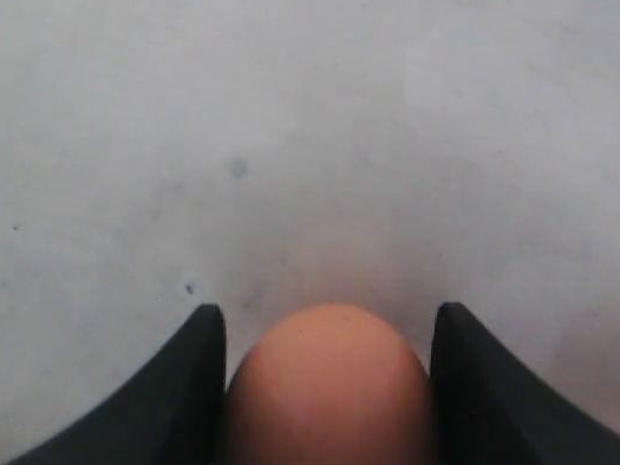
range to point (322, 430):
9.2 cm
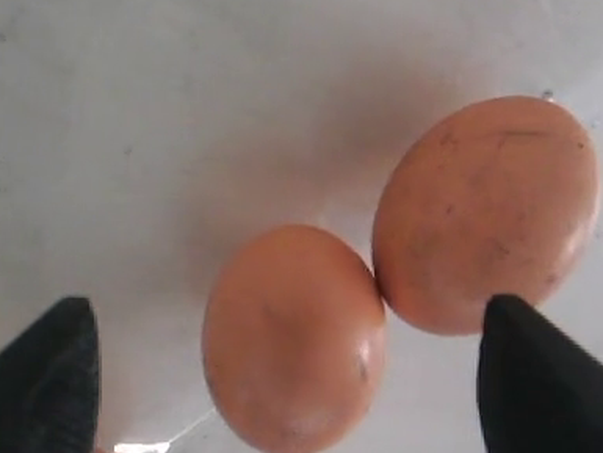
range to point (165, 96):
16.4 cm
